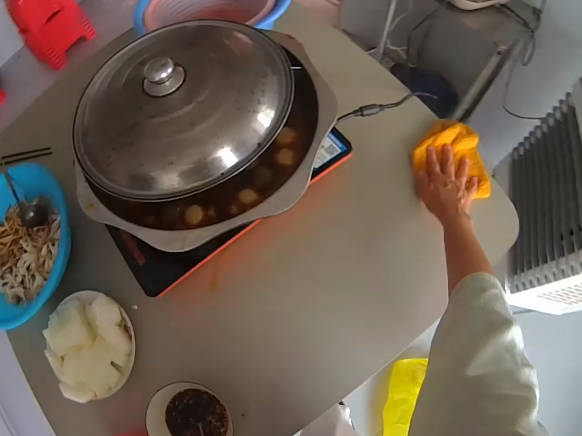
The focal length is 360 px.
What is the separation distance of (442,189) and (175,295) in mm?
466

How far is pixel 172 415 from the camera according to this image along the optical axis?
1.535ft

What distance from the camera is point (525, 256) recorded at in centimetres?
79.0

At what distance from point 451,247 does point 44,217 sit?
70.8 centimetres

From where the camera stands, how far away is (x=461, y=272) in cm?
44.4

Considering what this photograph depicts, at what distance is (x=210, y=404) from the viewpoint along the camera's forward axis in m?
0.473

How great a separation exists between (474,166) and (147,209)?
1.855 ft

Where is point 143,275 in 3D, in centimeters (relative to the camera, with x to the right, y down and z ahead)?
(-21.6, 8.0, 49.3)

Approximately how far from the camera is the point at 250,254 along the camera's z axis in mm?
583

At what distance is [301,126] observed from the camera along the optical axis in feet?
1.674

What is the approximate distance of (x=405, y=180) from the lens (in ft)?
2.019

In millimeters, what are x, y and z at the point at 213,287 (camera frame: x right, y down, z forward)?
(-126, 112, 568)

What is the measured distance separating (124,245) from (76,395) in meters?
0.257

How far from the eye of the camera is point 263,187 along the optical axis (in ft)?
1.611

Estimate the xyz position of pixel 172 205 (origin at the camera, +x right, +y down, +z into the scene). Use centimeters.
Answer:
(-16.0, -2.0, 47.2)

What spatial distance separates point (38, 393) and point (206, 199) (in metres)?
0.498

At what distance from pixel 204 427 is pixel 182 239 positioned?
29.1 cm

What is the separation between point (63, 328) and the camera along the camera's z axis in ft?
1.538
